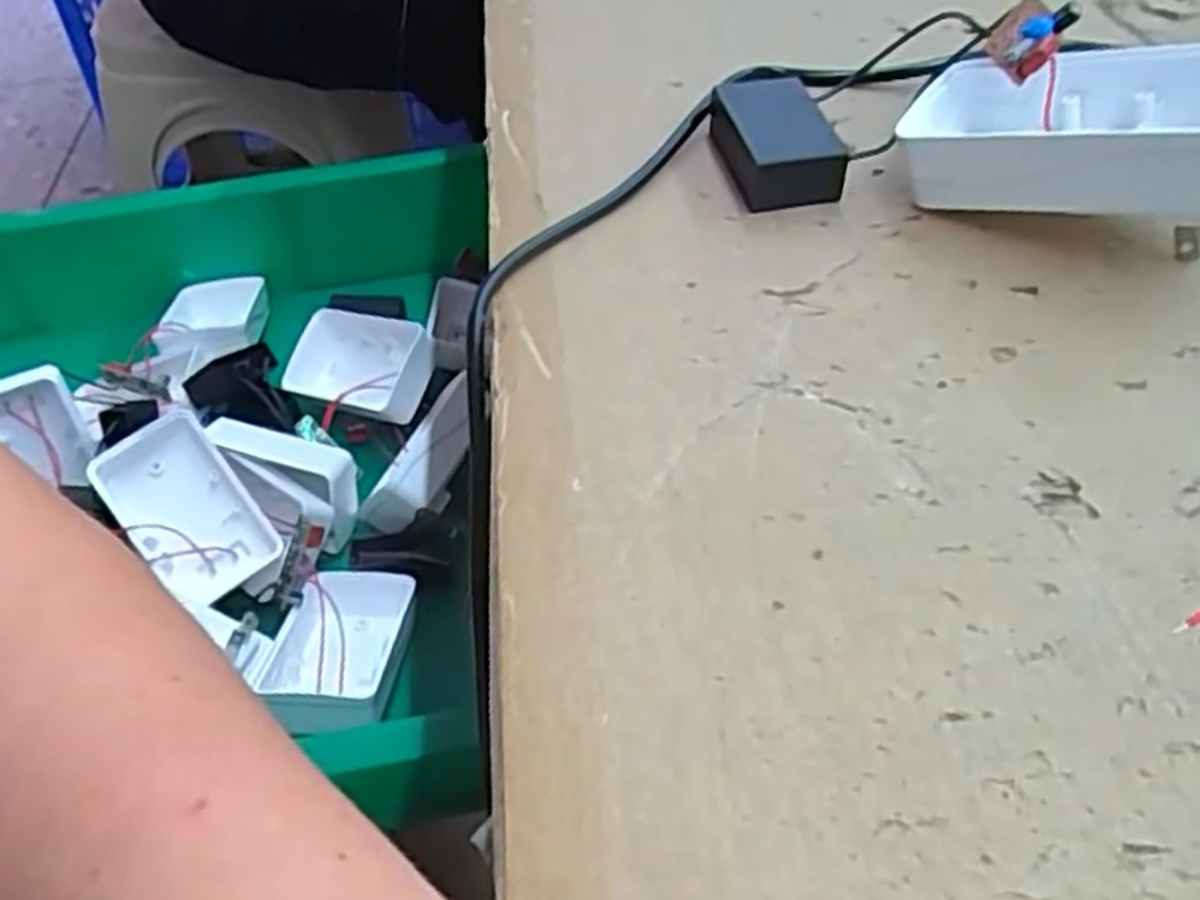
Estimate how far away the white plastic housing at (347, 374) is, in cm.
59.6
